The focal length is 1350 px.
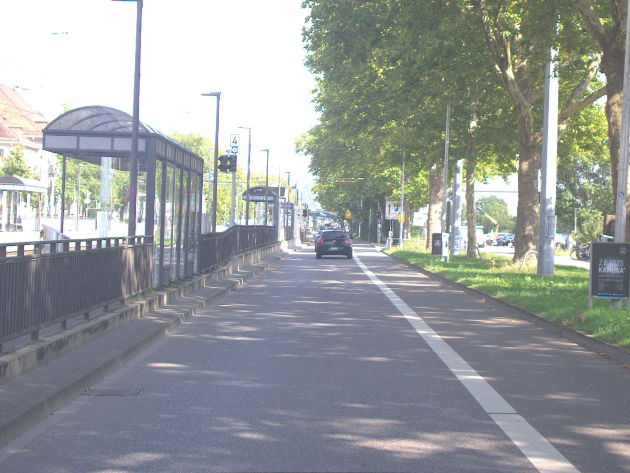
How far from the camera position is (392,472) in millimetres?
8556

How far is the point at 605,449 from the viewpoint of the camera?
373 inches

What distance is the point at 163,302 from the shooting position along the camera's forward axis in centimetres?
2097

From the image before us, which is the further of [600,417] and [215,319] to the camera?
[215,319]

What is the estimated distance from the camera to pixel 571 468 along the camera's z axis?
8548 millimetres

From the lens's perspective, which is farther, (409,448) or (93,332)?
(93,332)

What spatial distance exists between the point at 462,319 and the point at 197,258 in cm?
659

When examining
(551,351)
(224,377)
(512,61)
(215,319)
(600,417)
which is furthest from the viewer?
(512,61)

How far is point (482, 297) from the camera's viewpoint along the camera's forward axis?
1159 inches

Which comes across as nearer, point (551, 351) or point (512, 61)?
point (551, 351)

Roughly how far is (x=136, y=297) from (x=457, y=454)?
10.1 meters

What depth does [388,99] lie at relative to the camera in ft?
197

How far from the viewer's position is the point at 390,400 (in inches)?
477

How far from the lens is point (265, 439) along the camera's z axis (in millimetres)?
9766

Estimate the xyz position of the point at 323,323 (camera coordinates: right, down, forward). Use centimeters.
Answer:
(13, 137, 2133)

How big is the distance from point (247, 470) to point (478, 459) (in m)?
1.60

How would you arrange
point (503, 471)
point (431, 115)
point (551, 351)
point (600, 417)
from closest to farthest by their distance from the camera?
1. point (503, 471)
2. point (600, 417)
3. point (551, 351)
4. point (431, 115)

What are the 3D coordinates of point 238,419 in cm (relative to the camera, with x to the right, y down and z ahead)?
(-62, 147, 1087)

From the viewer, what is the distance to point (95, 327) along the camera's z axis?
1556 cm

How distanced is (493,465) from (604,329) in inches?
388

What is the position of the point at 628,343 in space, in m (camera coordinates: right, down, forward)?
(3.78, 1.28, 16.31)

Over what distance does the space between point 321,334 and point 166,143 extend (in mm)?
4664

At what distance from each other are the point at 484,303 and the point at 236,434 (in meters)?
18.0
